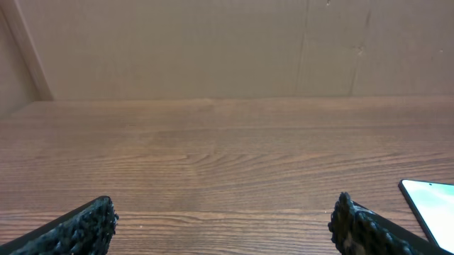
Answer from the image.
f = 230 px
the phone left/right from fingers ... right by 26.5 cm
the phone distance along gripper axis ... 16.0 cm
